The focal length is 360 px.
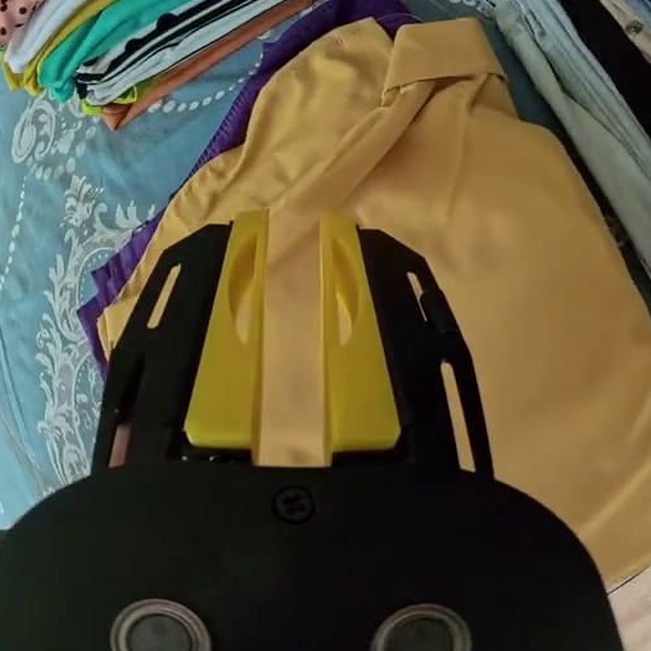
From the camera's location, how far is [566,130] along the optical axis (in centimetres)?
23.0

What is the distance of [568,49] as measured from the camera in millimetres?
197

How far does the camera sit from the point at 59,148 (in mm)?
392

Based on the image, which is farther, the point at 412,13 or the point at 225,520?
the point at 412,13

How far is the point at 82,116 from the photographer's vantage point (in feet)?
1.253

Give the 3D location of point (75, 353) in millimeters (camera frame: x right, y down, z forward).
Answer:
(-306, 52, 388)

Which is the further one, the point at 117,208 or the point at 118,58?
the point at 117,208

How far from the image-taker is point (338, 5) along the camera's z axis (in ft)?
0.834

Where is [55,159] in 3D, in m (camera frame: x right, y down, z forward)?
(-0.398, -0.219, 0.394)

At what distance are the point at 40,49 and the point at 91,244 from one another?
0.234 meters

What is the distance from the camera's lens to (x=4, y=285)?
0.427 metres

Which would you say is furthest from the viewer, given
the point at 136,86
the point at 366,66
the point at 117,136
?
the point at 117,136

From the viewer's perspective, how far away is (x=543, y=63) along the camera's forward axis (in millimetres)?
223

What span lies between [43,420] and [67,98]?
1.377 feet

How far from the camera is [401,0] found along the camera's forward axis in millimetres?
272

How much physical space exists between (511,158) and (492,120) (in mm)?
34

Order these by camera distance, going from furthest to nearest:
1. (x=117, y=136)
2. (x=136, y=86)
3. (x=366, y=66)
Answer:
(x=117, y=136) > (x=136, y=86) > (x=366, y=66)

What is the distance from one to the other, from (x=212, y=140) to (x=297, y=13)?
0.199 metres

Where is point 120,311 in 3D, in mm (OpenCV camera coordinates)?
(-197, -5, 316)

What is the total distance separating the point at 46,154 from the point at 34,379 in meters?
0.336

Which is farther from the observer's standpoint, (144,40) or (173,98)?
(173,98)

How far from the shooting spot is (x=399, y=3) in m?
0.253

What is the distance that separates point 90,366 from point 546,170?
0.502 meters
